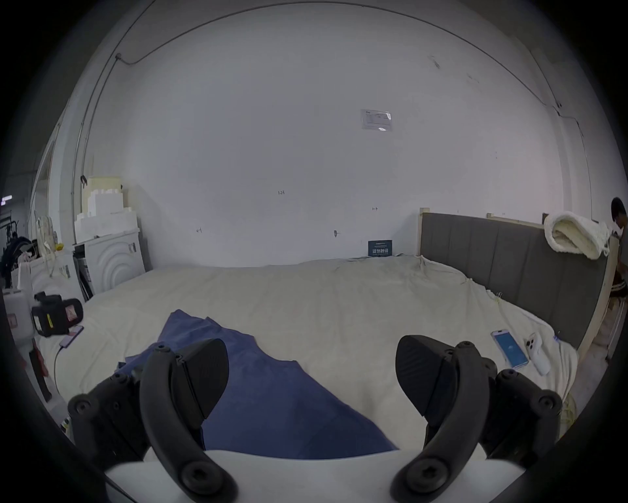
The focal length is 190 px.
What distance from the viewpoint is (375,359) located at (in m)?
0.378

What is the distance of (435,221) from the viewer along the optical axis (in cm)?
93.3

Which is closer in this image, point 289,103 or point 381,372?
point 381,372

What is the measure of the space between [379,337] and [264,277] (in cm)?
67.6

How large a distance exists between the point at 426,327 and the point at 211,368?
555 millimetres

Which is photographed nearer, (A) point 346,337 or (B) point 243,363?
(B) point 243,363

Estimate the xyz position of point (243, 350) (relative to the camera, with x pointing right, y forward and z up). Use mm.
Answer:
(-181, 415, -253)

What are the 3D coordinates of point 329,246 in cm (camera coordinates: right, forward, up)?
(10.4, 123.2, 3.6)

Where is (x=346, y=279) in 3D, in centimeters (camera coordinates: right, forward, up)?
(15.2, 85.8, -13.0)

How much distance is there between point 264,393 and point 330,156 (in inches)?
48.22

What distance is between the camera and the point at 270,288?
0.813 m

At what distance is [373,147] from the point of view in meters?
1.080

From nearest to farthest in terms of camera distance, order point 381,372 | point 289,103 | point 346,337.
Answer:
point 381,372, point 346,337, point 289,103

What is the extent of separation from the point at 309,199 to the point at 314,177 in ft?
0.483

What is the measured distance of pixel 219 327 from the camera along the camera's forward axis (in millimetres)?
501

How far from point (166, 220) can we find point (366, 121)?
1.676 m

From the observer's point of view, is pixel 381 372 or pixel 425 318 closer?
pixel 381 372

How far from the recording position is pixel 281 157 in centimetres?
110.0

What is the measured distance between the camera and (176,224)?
118.7 cm

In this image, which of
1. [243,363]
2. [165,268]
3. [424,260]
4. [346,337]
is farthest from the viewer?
[165,268]

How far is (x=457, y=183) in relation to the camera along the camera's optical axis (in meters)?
1.109

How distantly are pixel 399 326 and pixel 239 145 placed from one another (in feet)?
4.423

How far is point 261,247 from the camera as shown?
122.7 centimetres
